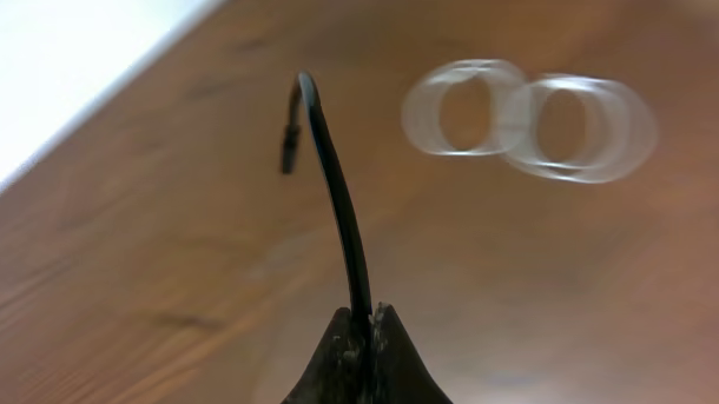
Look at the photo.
the point at <568, 231> range from camera ... 39cm
greater camera distance (the point at <130, 138>, the point at <496, 239>) ... The point at <130, 138>
greater camera distance (the point at <145, 94>, the point at <716, 293>) ... The point at <145, 94>
estimated depth of the point at <301, 230> ... 43cm
3D dist the point at <145, 94> to the point at <301, 230> ... 27cm
dist the point at <423, 40> to the point at <716, 293> ... 39cm
the point at <423, 40> depth value ... 43cm
